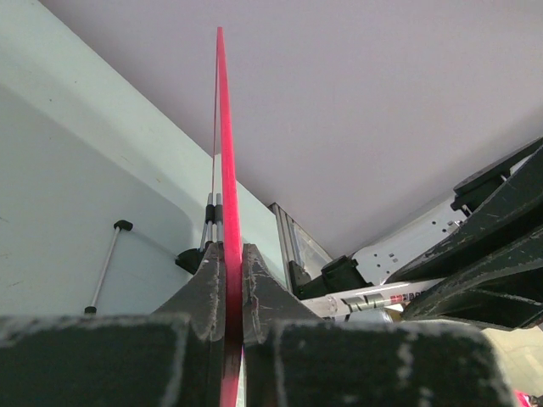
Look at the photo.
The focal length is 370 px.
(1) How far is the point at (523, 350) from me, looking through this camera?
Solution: 236.0cm
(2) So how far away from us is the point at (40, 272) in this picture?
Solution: 31.7cm
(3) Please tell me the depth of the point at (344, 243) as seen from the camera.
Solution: 106.4cm
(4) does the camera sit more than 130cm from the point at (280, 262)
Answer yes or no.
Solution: no
